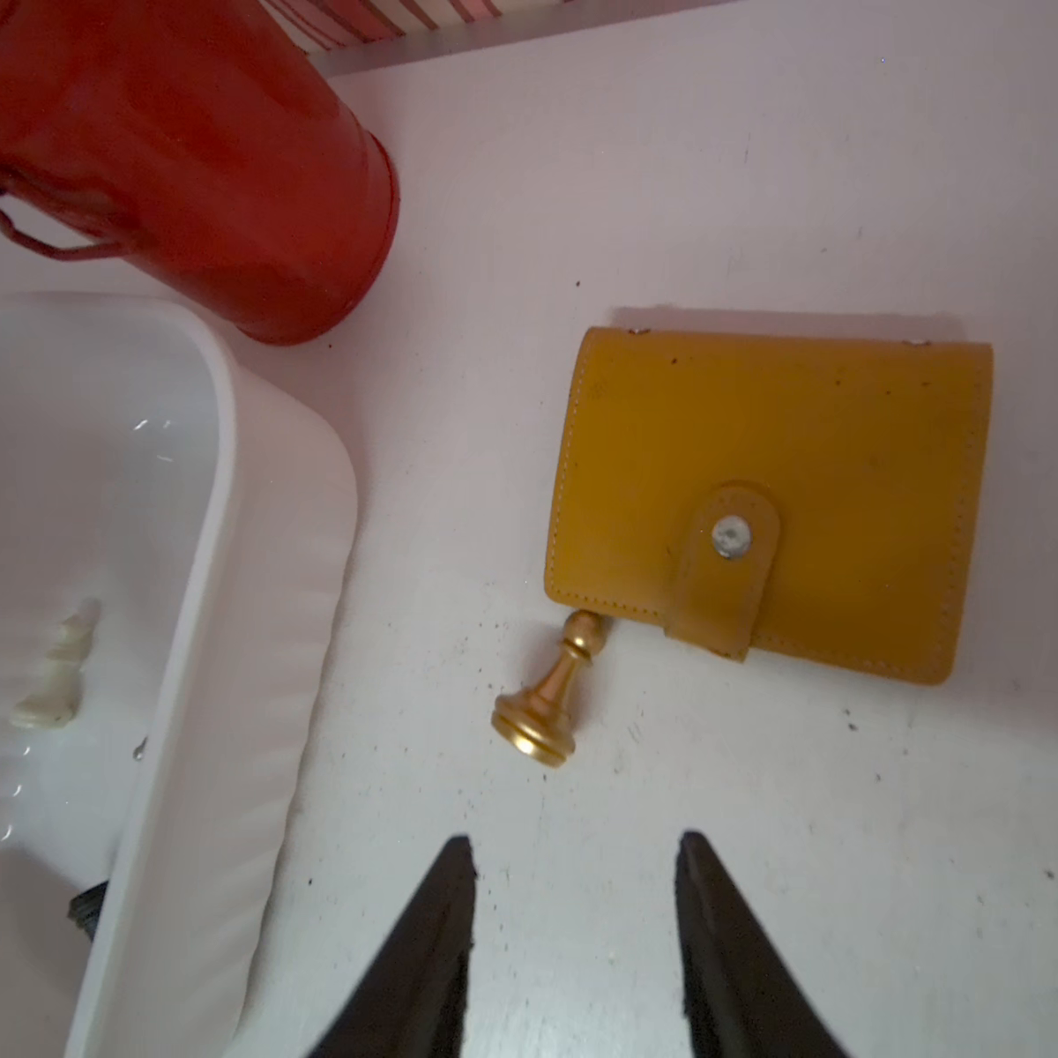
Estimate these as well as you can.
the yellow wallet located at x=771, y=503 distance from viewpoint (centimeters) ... 15
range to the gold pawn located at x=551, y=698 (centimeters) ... 16
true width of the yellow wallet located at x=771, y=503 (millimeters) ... 106
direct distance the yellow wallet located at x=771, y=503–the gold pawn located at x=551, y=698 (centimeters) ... 8
